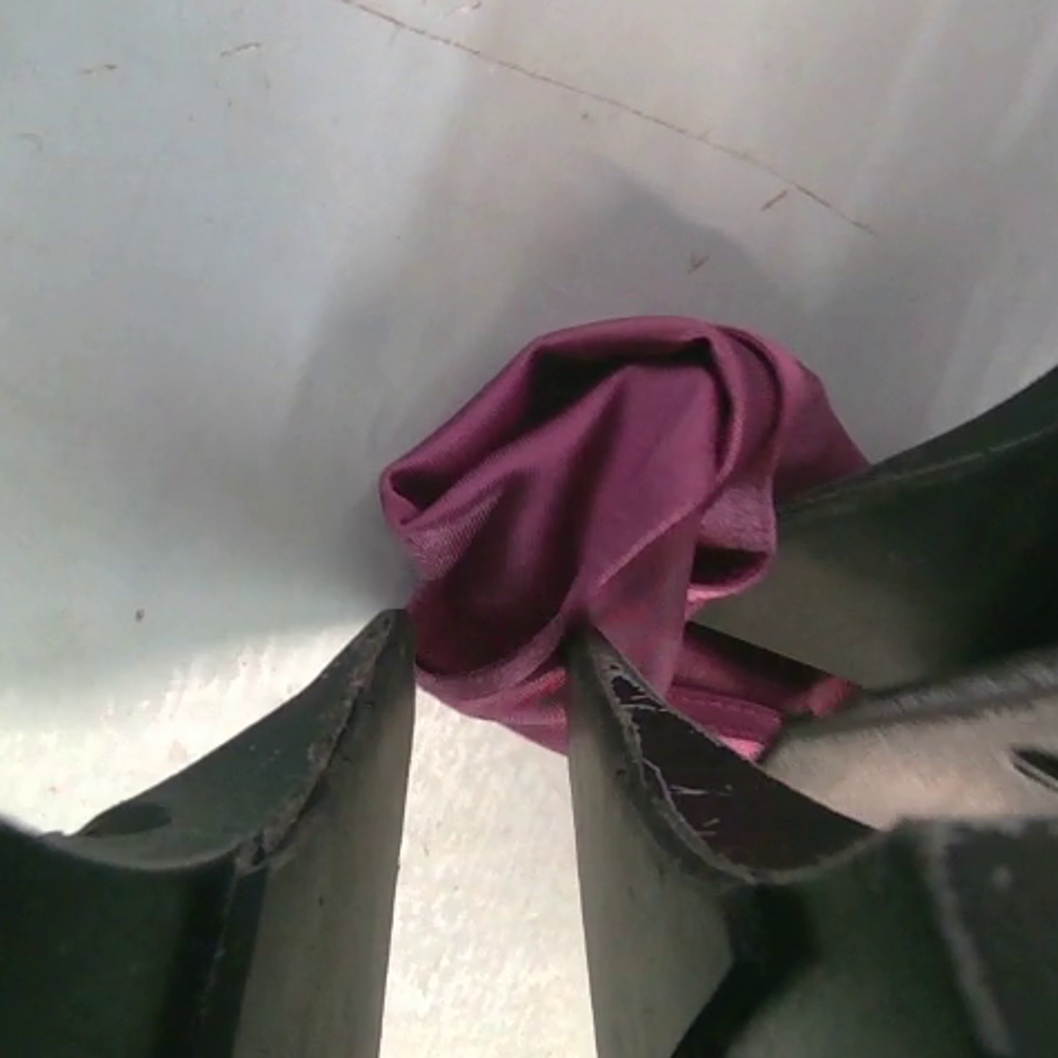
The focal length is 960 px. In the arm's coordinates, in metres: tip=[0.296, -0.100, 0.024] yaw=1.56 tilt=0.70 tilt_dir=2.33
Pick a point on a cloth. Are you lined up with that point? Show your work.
Cloth: pixel (583, 501)
Spot straight below the gripper: (466, 632)
Error right in the image ~ 0.019 m
Error up in the image ~ 0.020 m
Image right, in the arm's axes = (cos(yaw), sin(yaw)) = (cos(1.56), sin(1.56)) = (0.011, 1.000)
Image up, in the arm's axes = (-sin(yaw), cos(yaw)) = (-1.000, 0.011)
Move = error right * image right + error up * image up = 0.019 * (0.011, 1.000) + 0.020 * (-1.000, 0.011) = (-0.020, 0.019) m
Target = tip + move = (0.296, -0.100) + (-0.020, 0.019) = (0.276, -0.081) m
Length of the move = sqrt((-0.020)**2 + 0.019**2) = 0.028 m
Lined up (within 0.02 m)? 0.028 >= 0.02, so no
